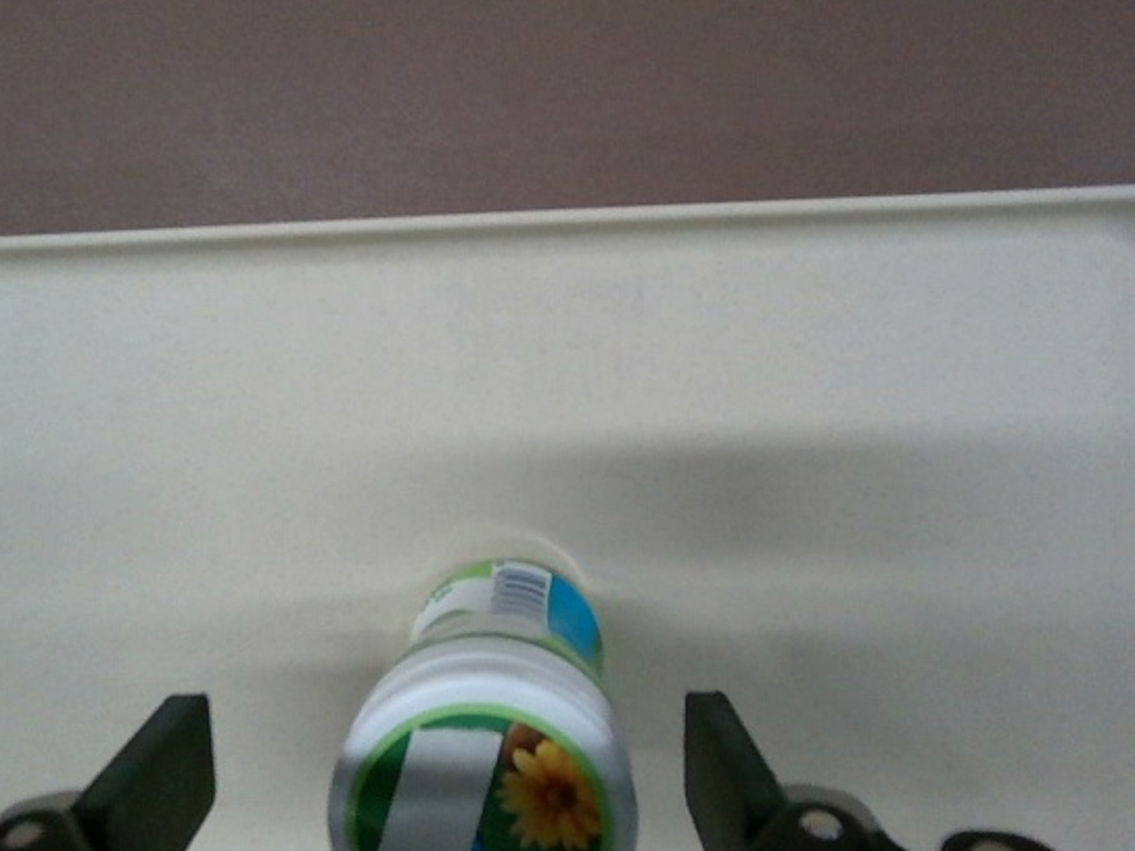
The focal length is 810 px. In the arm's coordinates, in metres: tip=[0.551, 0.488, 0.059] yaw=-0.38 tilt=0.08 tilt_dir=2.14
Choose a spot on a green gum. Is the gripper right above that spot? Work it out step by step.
Green gum: at (485, 770)
Where the gripper would land: (452, 700)
Error right in the picture ≈ 0.008 m
Error up in the picture ≈ -0.004 m
Picture right, in the arm's axes = (cos(yaw), sin(yaw)) = (cos(-0.38), sin(-0.38)) = (0.929, -0.371)
Picture up, in the arm's axes = (-sin(yaw), cos(yaw)) = (0.371, 0.929)
Move = error right * picture right + error up * picture up = 0.008 * (0.929, -0.371) + (-0.004) * (0.371, 0.929) = (0.006, -0.007) m
New position = tip + move = (0.551, 0.488) + (0.006, -0.007) = (0.557, 0.481) m
Distance to move = sqrt(0.006^2 + (-0.007)^2) = 0.009 m
Lined up (within 0.02 m)? 0.009 < 0.02, so yes
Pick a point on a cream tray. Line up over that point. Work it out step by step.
Cream tray: at (76, 444)
Where the gripper would land: (452, 700)
Error right in the picture ≈ -0.113 m
Error up in the picture ≈ 0.044 m
Picture right, in the arm's axes = (cos(yaw), sin(yaw)) = (cos(-0.38), sin(-0.38)) = (0.929, -0.371)
Picture up, in the arm's axes = (-sin(yaw), cos(yaw)) = (0.371, 0.929)
Move = error right * picture right + error up * picture up = -0.113 * (0.929, -0.371) + 0.044 * (0.371, 0.929) = (-0.089, 0.083) m
New position = tip + move = (0.551, 0.488) + (-0.089, 0.083) = (0.462, 0.571) m
Distance to move = sqrt((-0.089)^2 + 0.083^2) = 0.122 m
Lined up before the move (within 0.02 m)? 0.122 >= 0.02, so no
